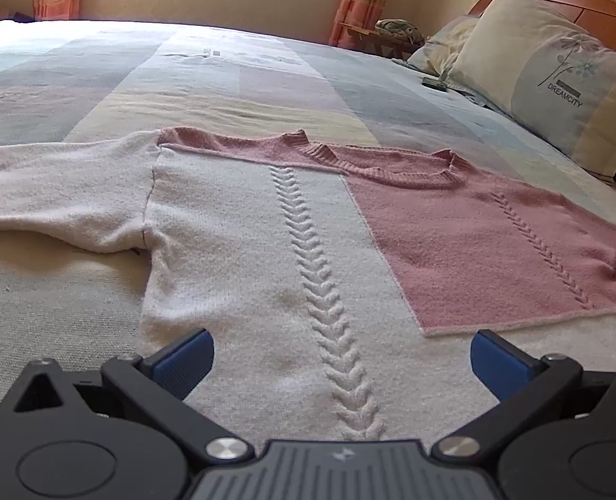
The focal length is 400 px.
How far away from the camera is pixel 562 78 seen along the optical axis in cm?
73.5

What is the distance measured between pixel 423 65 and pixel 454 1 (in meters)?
0.861

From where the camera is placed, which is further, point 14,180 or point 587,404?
point 14,180

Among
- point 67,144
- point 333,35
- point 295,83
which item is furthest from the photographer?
point 333,35

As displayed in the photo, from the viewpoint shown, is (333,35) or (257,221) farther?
(333,35)

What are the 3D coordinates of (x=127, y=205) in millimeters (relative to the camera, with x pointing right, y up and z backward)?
(-123, 29, -247)

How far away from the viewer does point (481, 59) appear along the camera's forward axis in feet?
3.193

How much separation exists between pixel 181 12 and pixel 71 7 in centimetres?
70.1

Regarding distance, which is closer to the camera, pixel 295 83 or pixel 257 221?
pixel 257 221

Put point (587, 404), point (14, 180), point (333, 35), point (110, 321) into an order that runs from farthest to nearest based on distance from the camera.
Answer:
point (333, 35) → point (14, 180) → point (110, 321) → point (587, 404)

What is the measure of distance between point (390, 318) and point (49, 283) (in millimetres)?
196

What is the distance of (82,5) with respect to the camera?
1.791 metres

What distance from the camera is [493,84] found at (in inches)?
37.23

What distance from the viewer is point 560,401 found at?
0.074m

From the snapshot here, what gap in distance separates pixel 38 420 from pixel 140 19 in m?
2.561

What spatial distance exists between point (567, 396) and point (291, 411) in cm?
11.6

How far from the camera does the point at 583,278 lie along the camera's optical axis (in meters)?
0.304

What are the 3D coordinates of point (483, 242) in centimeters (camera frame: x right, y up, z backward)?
(15.1, 0.6, -31.9)

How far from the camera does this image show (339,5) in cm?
213.4

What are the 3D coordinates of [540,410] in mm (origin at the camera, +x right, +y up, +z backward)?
(48, -34, -68)

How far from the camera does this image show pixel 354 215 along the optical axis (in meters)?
0.314

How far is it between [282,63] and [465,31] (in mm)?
941

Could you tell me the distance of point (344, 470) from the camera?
0.186 feet
